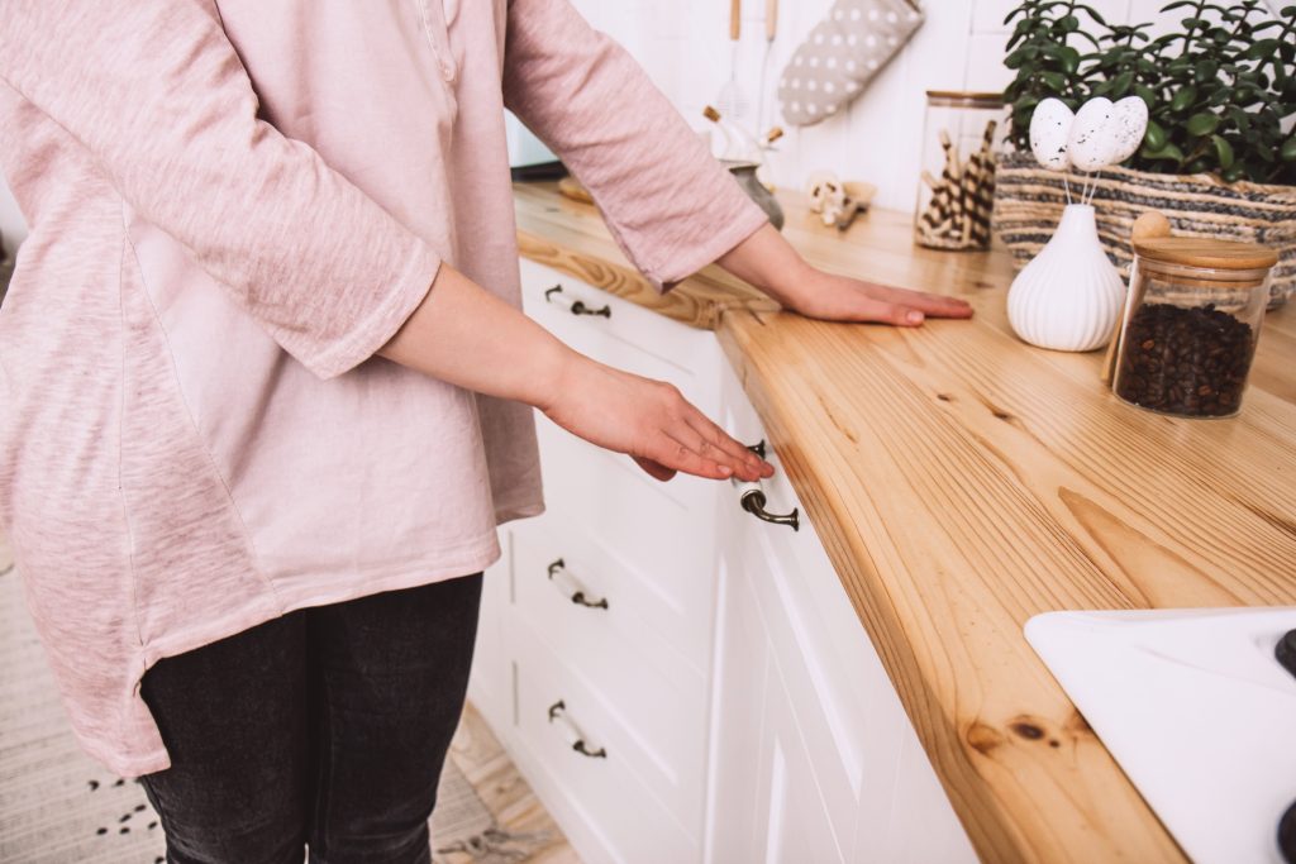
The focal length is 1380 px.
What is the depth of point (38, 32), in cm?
78.4
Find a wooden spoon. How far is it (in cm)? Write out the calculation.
Pixel: (1137, 232)
Edge pixels: (1102, 382), (1154, 210)
Apparent size = √((1154 - 1102)² + (382 - 210)²) = 180 px
Actual size ≈ 13.6 cm
Distance from the camera = focal length · actual size / apparent size = 1380 · 13.6 / 180 = 104.3 cm
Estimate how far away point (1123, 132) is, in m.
1.063
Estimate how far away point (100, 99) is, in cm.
78.2
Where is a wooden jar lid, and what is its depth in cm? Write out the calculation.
Pixel: (1205, 253)
Edge pixels: (1134, 248), (1277, 258)
Apparent size = √((1277 - 1134)² + (258 - 248)²) = 143 px
Actual size ≈ 9.8 cm
Distance from the camera = focal length · actual size / apparent size = 1380 · 9.8 / 143 = 94.6 cm
